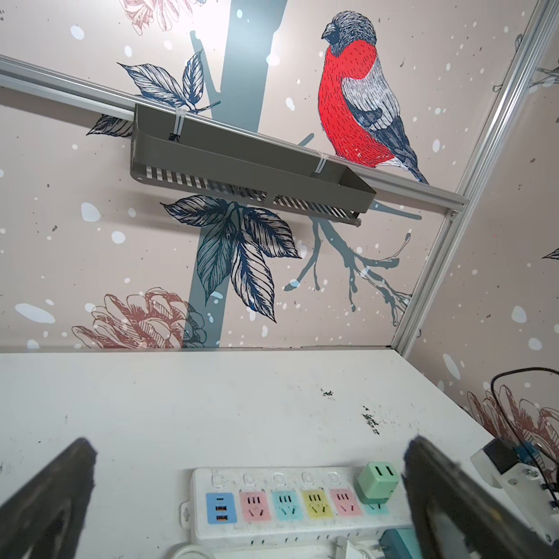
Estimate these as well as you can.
Where along the depth axis is the white power strip, counting from the camera, in inches? 14.9 inches
How broad is the green plug, in inches? 2.4 inches
